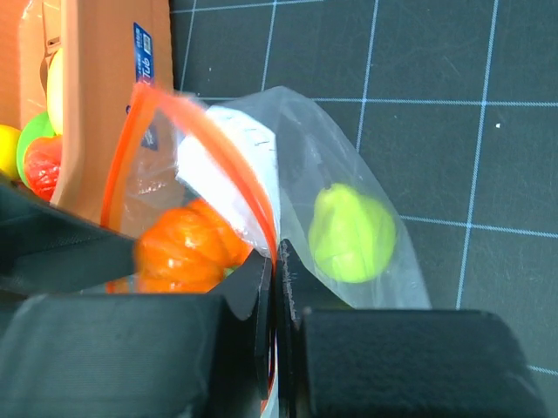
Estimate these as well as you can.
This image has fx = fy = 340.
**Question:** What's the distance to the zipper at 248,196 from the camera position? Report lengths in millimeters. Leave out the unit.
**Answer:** 120

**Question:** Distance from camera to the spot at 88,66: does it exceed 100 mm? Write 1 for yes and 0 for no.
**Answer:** 1

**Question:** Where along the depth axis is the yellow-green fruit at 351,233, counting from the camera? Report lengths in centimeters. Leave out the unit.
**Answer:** 29.1

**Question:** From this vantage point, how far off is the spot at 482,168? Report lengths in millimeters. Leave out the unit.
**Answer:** 295

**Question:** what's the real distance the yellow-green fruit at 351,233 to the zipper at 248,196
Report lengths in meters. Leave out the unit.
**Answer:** 0.188

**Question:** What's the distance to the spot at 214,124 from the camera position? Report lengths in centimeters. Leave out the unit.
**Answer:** 12.8

